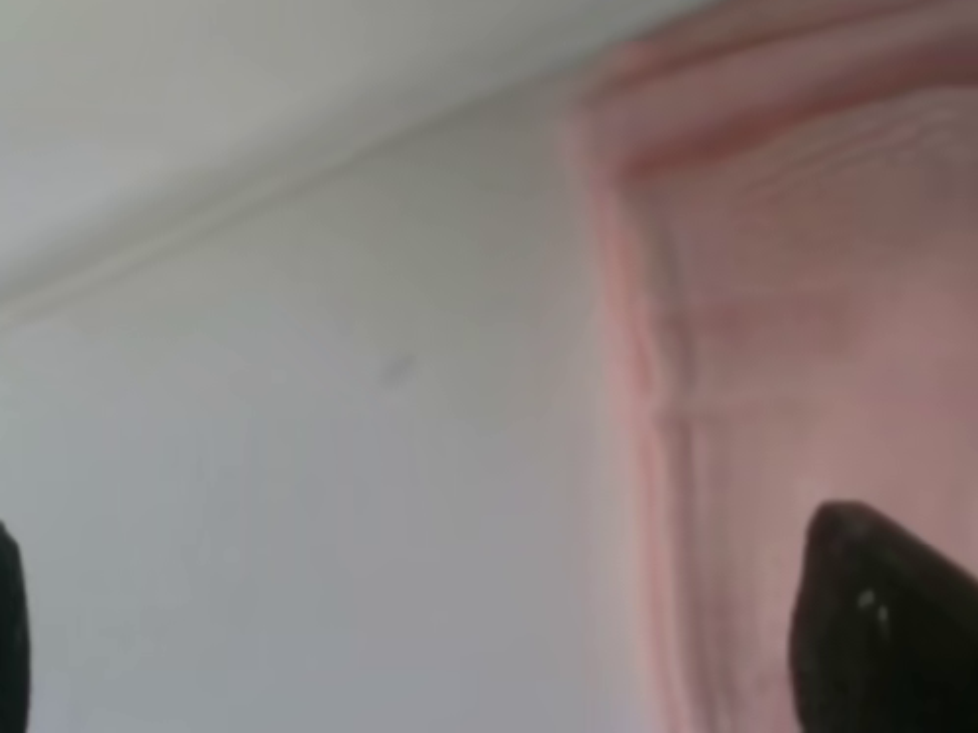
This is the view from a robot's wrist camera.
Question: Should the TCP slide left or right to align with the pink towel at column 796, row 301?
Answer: right

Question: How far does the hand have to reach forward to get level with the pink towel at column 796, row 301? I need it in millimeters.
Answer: 71

